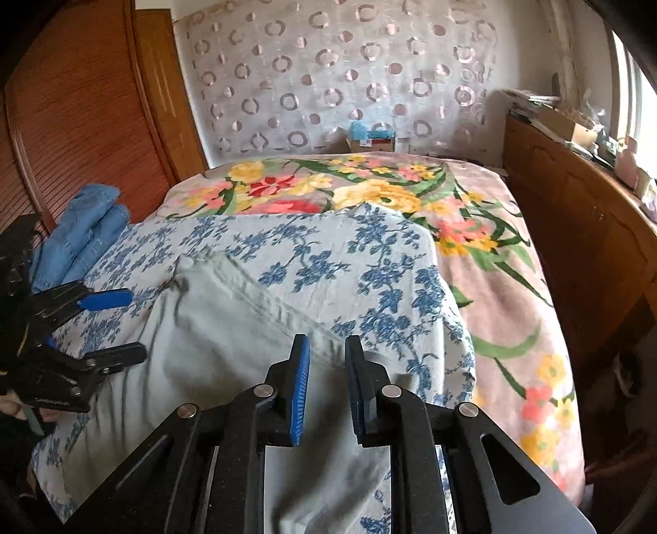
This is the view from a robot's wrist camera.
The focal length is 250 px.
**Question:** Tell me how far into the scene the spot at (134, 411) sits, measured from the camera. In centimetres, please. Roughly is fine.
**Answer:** 13

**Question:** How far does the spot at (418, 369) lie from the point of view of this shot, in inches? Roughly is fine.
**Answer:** 6

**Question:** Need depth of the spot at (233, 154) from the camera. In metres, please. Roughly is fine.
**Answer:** 1.88

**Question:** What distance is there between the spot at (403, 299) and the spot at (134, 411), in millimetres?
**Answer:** 213

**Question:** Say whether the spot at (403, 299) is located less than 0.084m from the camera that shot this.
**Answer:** No

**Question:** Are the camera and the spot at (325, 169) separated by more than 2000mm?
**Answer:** No

